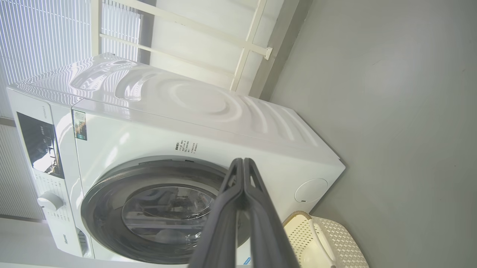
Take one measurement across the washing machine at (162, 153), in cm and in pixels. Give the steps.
Physical span ≈ 92.6 cm
Opposite edges: (38, 196), (290, 109)
Span in the image = √((290 - 38)² + (196 - 109)²) = 267 px
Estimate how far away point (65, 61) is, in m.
1.188
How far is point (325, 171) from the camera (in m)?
0.535
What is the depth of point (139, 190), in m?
0.470
